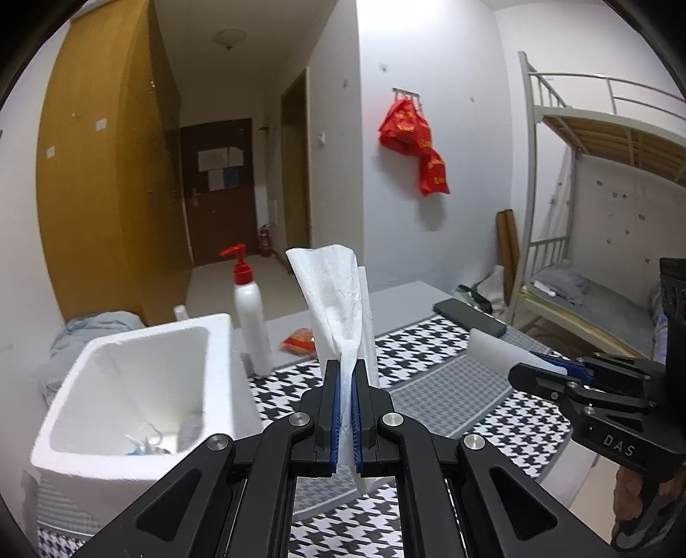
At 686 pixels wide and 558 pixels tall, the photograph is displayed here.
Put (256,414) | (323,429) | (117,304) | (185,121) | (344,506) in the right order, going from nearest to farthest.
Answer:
(323,429), (344,506), (256,414), (117,304), (185,121)

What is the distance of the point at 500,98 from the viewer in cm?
147.8

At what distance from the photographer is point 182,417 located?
244 millimetres

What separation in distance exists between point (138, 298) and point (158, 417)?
120.6 cm

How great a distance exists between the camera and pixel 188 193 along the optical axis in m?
2.945

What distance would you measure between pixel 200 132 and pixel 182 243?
1613 millimetres

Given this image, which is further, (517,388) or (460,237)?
(460,237)

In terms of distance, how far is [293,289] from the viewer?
256.5 cm

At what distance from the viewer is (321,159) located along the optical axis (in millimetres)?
1684

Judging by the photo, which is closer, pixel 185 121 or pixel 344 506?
pixel 344 506

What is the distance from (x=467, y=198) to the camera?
1.694 m

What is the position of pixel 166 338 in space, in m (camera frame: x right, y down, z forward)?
(-0.171, 0.038, 0.210)

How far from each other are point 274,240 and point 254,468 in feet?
11.903

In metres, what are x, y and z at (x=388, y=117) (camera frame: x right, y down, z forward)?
(0.231, -0.960, 1.148)

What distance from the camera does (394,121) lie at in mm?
1146

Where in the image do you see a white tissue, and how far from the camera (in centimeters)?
(339,301), 13.3 centimeters

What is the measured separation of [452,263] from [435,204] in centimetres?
49.5

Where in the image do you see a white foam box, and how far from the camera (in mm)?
[129,378], 205 mm

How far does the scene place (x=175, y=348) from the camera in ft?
0.707

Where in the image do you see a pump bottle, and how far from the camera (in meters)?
[251, 318], 0.343 meters
